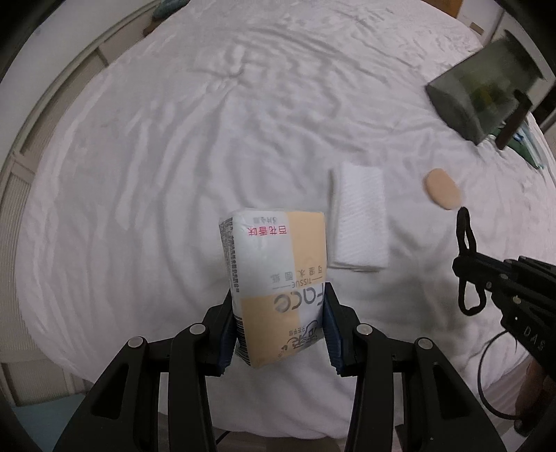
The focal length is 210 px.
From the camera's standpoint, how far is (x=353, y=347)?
70 millimetres

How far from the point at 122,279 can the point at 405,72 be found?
50.2 cm

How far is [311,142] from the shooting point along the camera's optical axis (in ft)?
0.643

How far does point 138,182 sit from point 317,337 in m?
0.222

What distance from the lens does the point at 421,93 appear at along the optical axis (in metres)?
0.226

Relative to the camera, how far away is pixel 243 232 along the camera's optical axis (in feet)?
0.253

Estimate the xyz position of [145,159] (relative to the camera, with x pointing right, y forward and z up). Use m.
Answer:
(-0.149, 0.197, 0.083)

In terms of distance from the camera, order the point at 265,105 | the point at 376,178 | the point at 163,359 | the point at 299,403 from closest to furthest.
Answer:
the point at 163,359 → the point at 299,403 → the point at 376,178 → the point at 265,105

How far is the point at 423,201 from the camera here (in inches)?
7.13

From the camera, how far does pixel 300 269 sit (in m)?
0.087

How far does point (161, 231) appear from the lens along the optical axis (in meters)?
0.175

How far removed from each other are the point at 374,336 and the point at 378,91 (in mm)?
295

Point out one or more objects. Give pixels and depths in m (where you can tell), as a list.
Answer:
- folded white cloth [360, 219]: 0.170 m
- white bedsheet [174, 156]: 0.193 m
- dark translucent storage box [483, 94]
- round beige powder puff [442, 193]: 0.182 m

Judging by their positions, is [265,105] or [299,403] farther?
[265,105]

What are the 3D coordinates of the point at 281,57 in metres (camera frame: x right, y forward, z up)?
(0.006, 0.240, 0.263)

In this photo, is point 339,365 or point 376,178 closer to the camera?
point 339,365

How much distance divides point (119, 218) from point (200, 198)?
101mm

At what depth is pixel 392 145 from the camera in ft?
0.645
